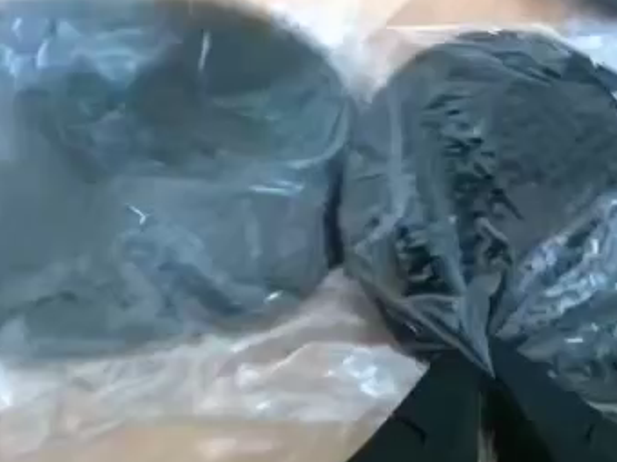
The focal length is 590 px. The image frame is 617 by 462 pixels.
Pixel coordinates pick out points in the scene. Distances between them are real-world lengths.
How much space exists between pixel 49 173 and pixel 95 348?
0.116 feet

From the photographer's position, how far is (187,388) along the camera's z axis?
0.365 feet

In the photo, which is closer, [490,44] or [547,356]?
[547,356]

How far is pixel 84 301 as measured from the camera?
11.6 cm

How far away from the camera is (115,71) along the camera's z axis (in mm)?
129

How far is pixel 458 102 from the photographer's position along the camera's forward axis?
4.75 inches

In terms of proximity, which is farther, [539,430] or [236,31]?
[236,31]

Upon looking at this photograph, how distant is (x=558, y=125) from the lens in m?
0.116

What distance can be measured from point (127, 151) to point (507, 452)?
9.0cm

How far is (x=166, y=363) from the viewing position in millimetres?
113

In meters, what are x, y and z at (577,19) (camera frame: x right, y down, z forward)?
(0.068, -0.054, 0.141)

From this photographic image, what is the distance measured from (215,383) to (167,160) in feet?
0.147

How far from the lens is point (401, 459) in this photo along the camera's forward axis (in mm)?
62

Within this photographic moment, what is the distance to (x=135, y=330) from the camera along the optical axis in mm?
113

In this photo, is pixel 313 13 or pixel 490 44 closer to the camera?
pixel 490 44

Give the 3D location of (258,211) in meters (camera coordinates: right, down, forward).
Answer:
(-0.009, -0.004, 0.120)

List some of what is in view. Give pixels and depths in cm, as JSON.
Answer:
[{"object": "grey disc", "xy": [563, 216], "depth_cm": 11.0}]

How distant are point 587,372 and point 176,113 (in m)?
0.096
